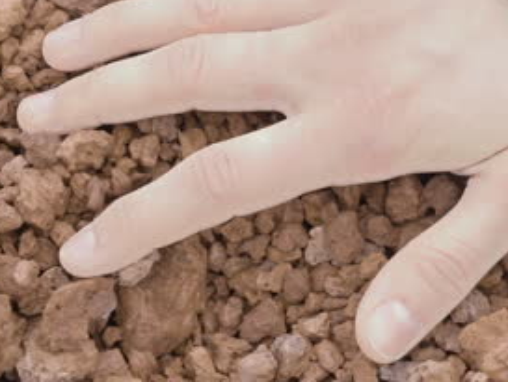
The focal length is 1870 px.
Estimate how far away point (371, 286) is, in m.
0.567
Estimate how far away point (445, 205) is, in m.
0.591
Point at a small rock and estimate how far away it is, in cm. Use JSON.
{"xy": [164, 300], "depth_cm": 57.9}
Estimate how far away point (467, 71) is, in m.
0.581
